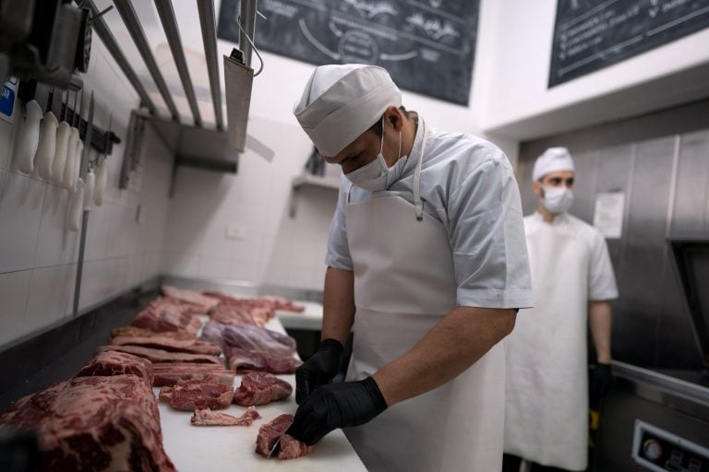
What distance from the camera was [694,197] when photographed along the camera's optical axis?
2504 mm

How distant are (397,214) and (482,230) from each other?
0.93ft

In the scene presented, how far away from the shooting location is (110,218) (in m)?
1.87

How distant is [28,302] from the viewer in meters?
1.19

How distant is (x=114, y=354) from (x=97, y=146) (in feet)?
2.38

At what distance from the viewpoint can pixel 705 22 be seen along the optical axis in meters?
2.17

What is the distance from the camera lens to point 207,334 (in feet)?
6.04

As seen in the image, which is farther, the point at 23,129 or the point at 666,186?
the point at 666,186

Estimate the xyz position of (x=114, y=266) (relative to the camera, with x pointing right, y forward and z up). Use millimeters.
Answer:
(-1126, 2074, -145)

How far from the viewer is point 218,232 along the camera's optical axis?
342 cm

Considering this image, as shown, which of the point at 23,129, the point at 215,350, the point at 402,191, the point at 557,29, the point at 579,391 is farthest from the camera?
the point at 557,29

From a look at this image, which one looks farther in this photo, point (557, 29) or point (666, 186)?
point (557, 29)

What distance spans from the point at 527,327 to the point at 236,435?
6.59ft

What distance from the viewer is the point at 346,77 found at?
1.20m

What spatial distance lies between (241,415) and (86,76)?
1.09m

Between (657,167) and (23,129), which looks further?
(657,167)

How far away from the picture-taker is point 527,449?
8.04 feet

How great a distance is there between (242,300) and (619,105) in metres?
2.72

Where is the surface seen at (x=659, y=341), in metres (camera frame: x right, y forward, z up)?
(1.78, 2.57, -0.62)

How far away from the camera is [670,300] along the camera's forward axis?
2559mm

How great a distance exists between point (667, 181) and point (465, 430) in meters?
2.25

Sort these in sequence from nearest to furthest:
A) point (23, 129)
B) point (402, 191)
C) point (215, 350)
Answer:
point (23, 129) → point (402, 191) → point (215, 350)

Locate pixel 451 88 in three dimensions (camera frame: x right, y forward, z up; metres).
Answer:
(0.86, 3.89, 1.31)
